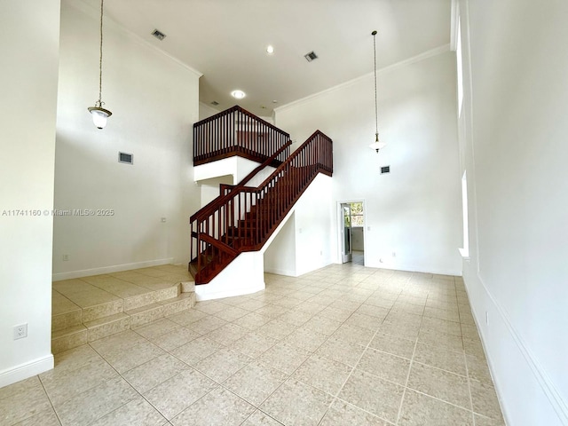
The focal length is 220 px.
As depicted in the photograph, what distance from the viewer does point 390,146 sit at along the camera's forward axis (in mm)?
6055

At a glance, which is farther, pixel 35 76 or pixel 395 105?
pixel 395 105

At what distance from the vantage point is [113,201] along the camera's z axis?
4.62m

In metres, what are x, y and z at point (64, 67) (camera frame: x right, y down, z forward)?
(-4.10, -2.71, 4.08)

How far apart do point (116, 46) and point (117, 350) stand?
235 inches

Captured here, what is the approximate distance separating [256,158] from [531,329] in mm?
5528

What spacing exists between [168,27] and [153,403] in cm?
670

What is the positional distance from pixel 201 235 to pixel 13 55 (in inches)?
109

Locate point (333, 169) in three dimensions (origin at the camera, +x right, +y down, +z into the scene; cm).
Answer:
(161, -140, 712)

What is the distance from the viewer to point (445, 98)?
536 centimetres

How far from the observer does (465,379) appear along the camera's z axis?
76.3 inches

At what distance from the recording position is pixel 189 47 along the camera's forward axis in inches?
218

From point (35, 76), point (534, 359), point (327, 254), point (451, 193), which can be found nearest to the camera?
point (534, 359)

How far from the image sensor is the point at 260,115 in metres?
9.28

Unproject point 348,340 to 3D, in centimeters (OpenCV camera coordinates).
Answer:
(76, 151, 259)

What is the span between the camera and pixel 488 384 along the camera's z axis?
6.12 feet

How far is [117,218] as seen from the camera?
468cm

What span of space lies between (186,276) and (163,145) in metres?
3.39

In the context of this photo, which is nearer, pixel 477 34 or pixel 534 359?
pixel 534 359

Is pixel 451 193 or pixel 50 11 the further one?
pixel 451 193

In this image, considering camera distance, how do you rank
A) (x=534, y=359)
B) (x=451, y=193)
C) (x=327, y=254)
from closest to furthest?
1. (x=534, y=359)
2. (x=451, y=193)
3. (x=327, y=254)

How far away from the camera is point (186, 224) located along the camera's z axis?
598 cm

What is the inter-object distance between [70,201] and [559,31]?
6.02 meters
